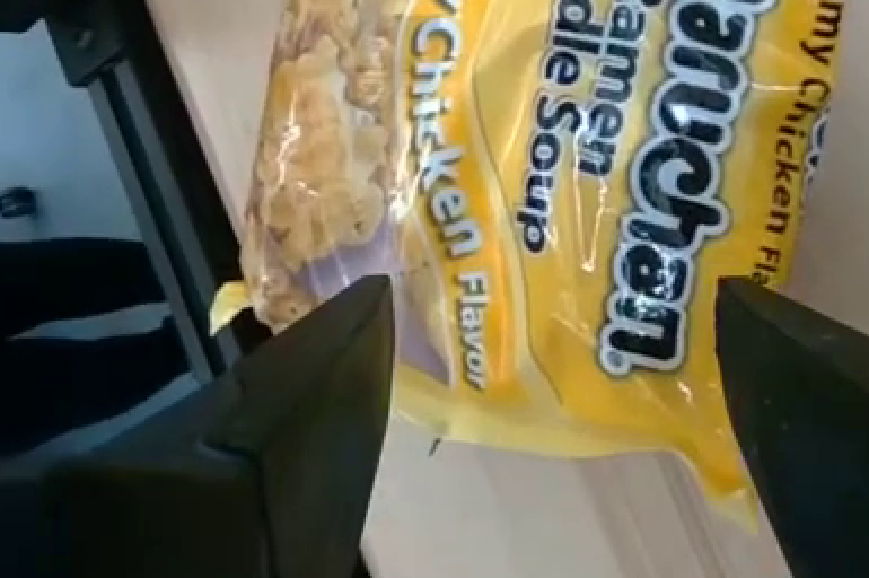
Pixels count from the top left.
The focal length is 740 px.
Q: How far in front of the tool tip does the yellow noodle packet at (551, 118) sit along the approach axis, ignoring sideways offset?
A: 1.2 in
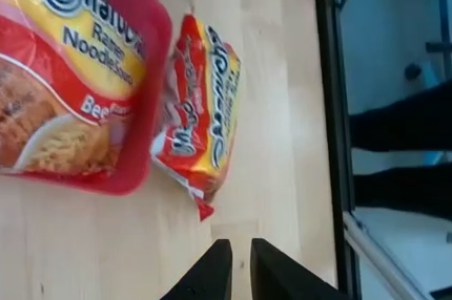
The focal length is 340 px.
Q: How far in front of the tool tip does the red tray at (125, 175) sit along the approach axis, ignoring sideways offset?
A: 3.9 in
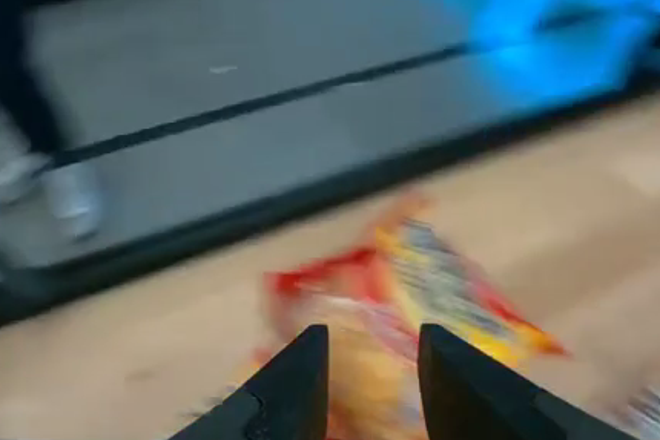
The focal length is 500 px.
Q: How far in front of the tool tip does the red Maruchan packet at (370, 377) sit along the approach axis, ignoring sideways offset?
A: 5.0 in
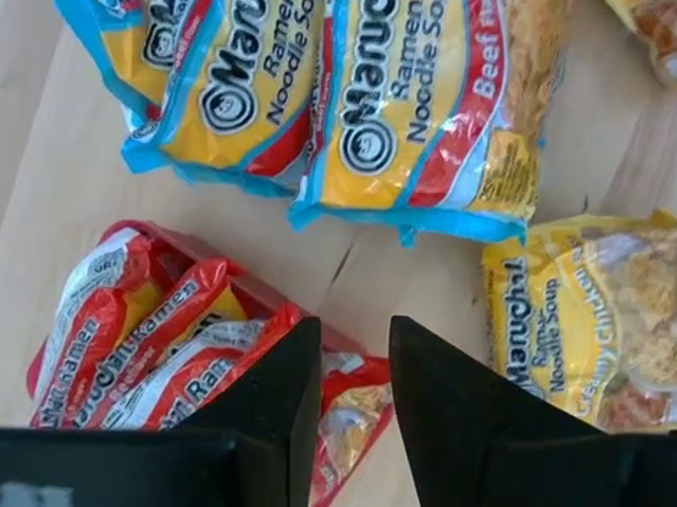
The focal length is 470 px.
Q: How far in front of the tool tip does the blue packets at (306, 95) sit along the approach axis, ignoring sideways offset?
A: 4.4 in
